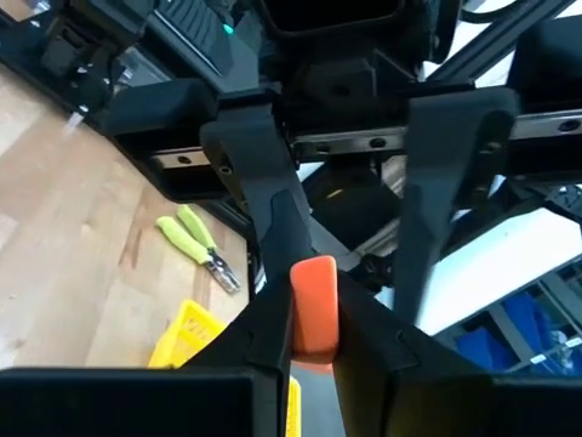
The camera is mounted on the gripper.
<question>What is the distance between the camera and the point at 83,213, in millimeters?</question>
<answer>Approx. 396 millimeters</answer>
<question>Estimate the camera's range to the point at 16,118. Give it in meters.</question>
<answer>Approx. 0.403 meters</answer>
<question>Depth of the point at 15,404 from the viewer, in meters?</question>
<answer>Approx. 0.034 meters</answer>
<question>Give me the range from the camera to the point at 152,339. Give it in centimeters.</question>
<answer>Approx. 36.7 centimeters</answer>
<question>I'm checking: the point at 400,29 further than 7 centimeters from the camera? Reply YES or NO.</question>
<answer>YES</answer>
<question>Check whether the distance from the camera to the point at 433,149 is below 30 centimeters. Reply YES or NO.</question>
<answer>YES</answer>
